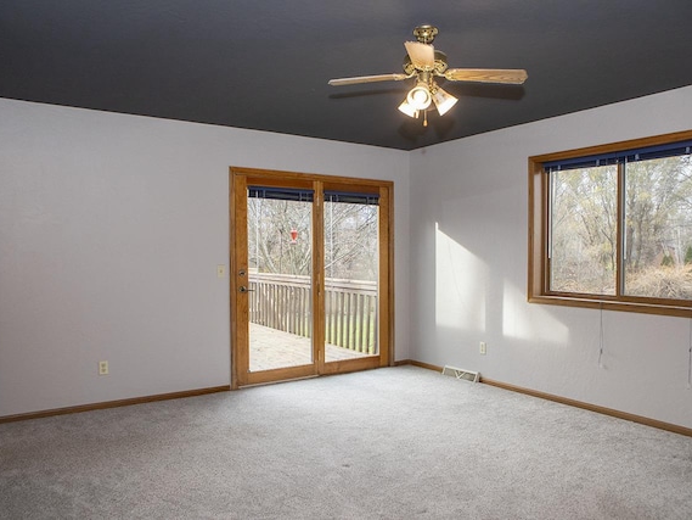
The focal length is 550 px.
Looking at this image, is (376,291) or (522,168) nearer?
(522,168)

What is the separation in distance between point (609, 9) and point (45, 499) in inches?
141

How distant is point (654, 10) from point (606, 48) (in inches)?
18.1

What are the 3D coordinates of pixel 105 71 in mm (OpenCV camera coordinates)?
(-1469, -1150, 3343)

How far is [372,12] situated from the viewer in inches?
99.5

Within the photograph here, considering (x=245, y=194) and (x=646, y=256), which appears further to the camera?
(x=245, y=194)

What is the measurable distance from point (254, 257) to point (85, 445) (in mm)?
2111

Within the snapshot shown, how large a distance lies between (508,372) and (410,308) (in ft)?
4.52

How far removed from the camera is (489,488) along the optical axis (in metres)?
2.88

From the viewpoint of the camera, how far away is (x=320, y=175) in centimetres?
533

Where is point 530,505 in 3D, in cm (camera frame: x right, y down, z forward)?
(90, 120, 269)

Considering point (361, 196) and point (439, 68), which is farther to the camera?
point (361, 196)

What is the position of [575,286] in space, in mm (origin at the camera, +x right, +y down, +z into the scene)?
(1902, 221, 4550)

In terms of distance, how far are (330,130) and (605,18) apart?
2.73m

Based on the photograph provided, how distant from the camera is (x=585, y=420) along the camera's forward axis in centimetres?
400

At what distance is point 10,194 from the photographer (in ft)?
12.9

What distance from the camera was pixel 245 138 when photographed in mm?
4911

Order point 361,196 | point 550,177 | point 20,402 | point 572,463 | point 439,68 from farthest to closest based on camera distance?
1. point 361,196
2. point 550,177
3. point 20,402
4. point 572,463
5. point 439,68

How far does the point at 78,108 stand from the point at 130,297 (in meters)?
1.50

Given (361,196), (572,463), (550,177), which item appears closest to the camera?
(572,463)

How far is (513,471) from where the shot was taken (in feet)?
10.1

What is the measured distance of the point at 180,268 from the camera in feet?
15.1

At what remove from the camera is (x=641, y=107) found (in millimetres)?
3933
